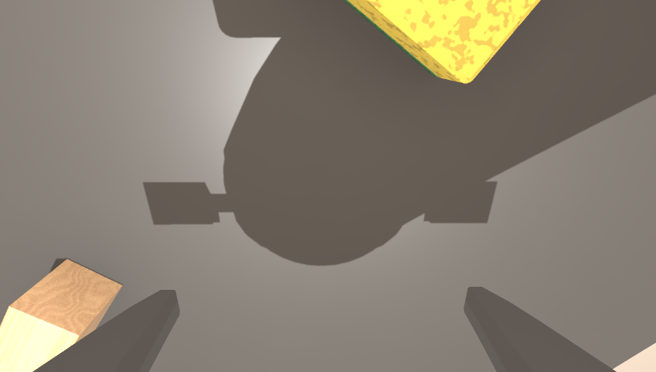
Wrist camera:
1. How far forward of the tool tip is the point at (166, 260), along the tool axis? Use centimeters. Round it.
6 centimeters more.
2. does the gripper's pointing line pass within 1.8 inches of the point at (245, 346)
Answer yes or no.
no
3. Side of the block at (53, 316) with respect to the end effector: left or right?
Left.
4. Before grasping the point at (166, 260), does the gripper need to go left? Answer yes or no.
yes
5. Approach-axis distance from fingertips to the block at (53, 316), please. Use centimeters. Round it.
Close to 3 centimeters.
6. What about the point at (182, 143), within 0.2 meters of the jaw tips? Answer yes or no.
yes
